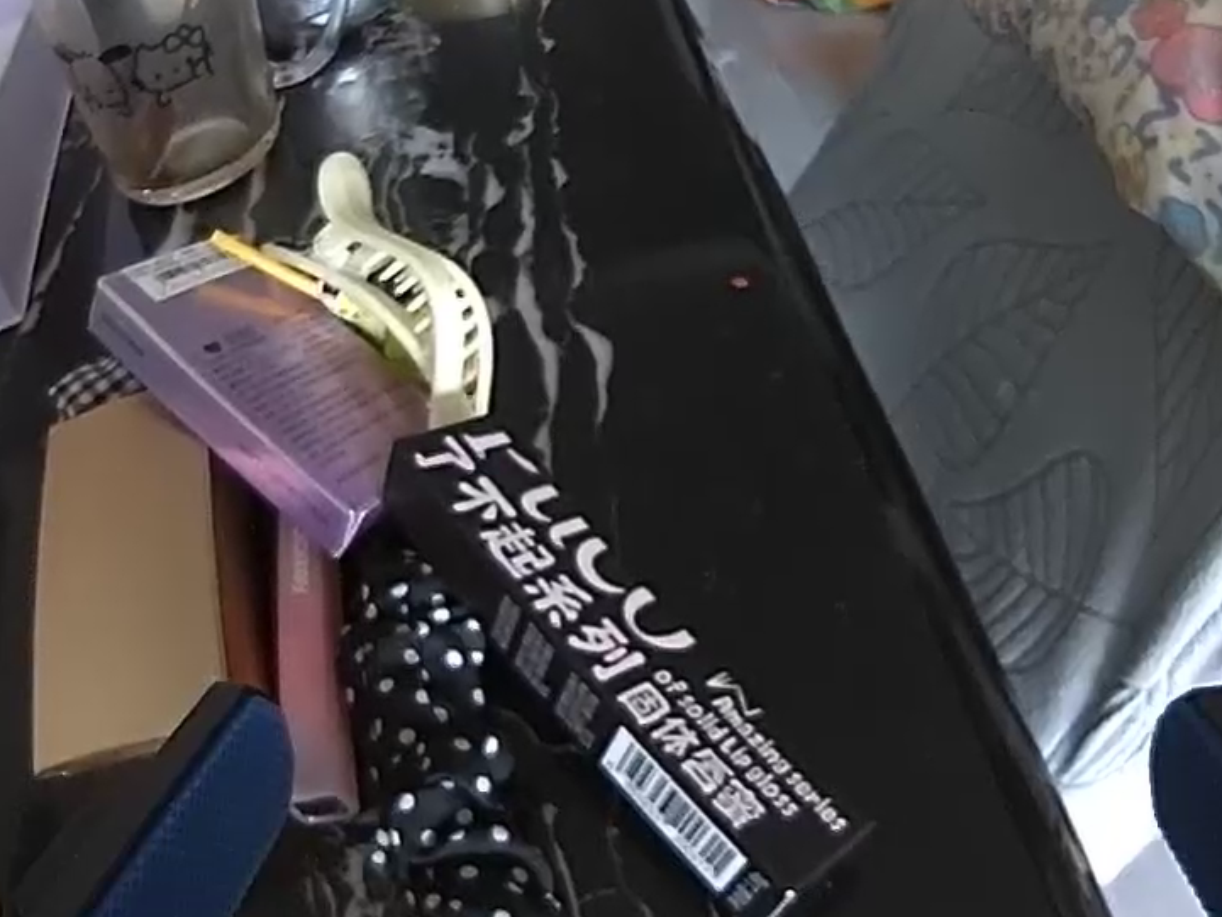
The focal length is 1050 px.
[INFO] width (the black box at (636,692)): 3 cm
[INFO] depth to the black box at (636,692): 18 cm
